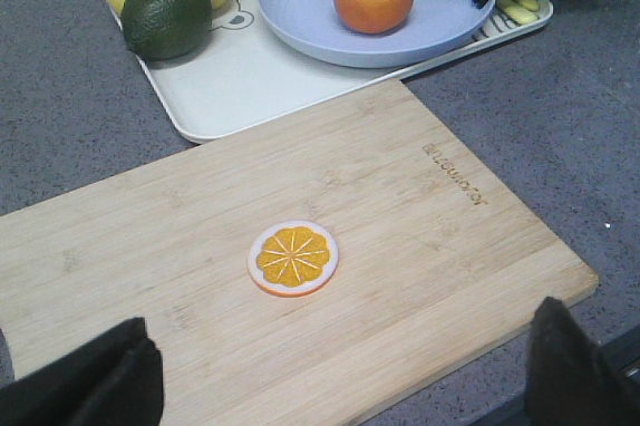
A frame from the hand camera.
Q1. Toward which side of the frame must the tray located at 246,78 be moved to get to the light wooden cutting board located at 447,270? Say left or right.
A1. right

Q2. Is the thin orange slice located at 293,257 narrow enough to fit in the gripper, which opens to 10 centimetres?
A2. yes

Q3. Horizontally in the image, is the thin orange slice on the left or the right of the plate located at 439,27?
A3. left

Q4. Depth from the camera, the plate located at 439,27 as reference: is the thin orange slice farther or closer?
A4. closer

